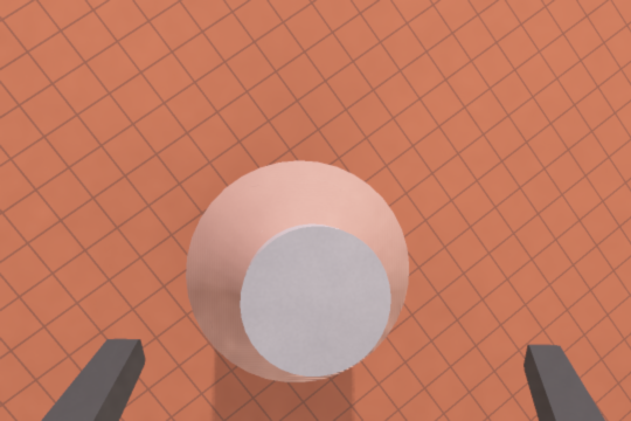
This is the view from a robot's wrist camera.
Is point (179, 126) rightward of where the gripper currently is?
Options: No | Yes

No

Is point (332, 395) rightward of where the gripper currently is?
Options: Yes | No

No

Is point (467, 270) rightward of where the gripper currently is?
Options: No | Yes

Yes

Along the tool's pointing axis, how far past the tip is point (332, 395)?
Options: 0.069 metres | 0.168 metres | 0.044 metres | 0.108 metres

0.108 metres

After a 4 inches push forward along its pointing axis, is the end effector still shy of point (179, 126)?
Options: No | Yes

Yes

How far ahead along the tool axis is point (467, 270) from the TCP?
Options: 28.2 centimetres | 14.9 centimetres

14.9 centimetres

